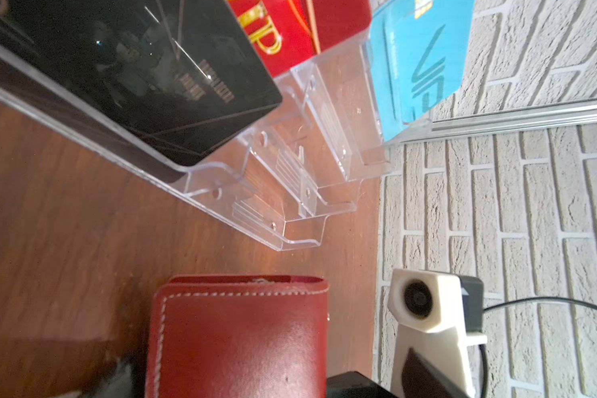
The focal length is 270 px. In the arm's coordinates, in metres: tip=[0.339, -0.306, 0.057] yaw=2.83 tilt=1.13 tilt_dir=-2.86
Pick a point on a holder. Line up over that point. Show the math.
Holder: at (239, 338)
Where the gripper would land: (252, 365)
Gap right in the image ~ -0.003 m
Gap up in the image ~ 0.010 m
Image right, in the arm's axes = (cos(yaw), sin(yaw)) = (cos(2.83), sin(2.83)) = (-0.952, 0.307)
Image up, in the arm's axes = (-sin(yaw), cos(yaw)) = (-0.307, -0.952)
Move = gap right * image right + gap up * image up = -0.003 * (-0.952, 0.307) + 0.010 * (-0.307, -0.952) = (0.000, -0.010) m
Goal = tip + move = (0.339, -0.306) + (0.000, -0.010) = (0.339, -0.316) m
Length of the move = sqrt(0.000**2 + (-0.010)**2) = 0.010 m
Already lined up (within 0.02 m)? 0.010 < 0.02, so yes
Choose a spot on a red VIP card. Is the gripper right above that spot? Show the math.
Red VIP card: at (280, 7)
Where the gripper would land: (252, 365)
Gap right in the image ~ -0.013 m, after correcting for the viewing angle (in raw pixels, the point is right of the landing spot)
Gap up in the image ~ 0.110 m
Image right, in the arm's axes = (cos(yaw), sin(yaw)) = (cos(2.83), sin(2.83)) = (-0.952, 0.307)
Image up, in the arm's axes = (-sin(yaw), cos(yaw)) = (-0.307, -0.952)
Move = gap right * image right + gap up * image up = -0.013 * (-0.952, 0.307) + 0.110 * (-0.307, -0.952) = (-0.021, -0.109) m
Goal = tip + move = (0.339, -0.306) + (-0.021, -0.109) = (0.318, -0.415) m
Length of the move = sqrt((-0.021)**2 + (-0.109)**2) = 0.111 m
Lined up (within 0.02 m)? 0.111 >= 0.02, so no
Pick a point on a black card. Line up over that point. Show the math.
Black card: at (126, 57)
Where the gripper would land: (252, 365)
Gap right in the image ~ -0.046 m
Gap up in the image ~ 0.086 m
Image right, in the arm's axes = (cos(yaw), sin(yaw)) = (cos(2.83), sin(2.83)) = (-0.952, 0.307)
Image up, in the arm's axes = (-sin(yaw), cos(yaw)) = (-0.307, -0.952)
Move = gap right * image right + gap up * image up = -0.046 * (-0.952, 0.307) + 0.086 * (-0.307, -0.952) = (0.017, -0.096) m
Goal = tip + move = (0.339, -0.306) + (0.017, -0.096) = (0.356, -0.402) m
Length of the move = sqrt(0.017**2 + (-0.096)**2) = 0.097 m
Already lined up (within 0.02 m)? 0.097 >= 0.02, so no
